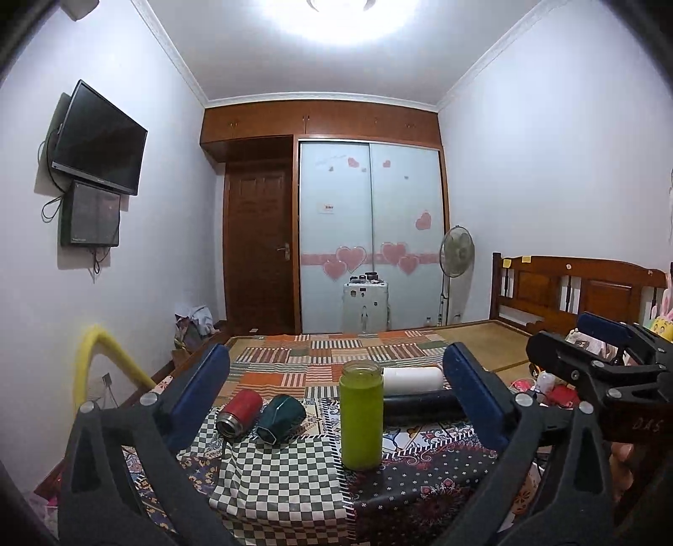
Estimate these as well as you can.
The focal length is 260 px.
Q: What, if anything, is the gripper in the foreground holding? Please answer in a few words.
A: Nothing
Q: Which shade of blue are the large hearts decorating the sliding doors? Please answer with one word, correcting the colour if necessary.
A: Pink
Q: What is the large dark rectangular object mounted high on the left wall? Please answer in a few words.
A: A flat-screen television
Q: Tell me which of the spot at (423, 406) and the lime-green cup at (361, 416) sits nearer to the lens. Reply in plain English.
A: The lime-green cup is closer to the camera.
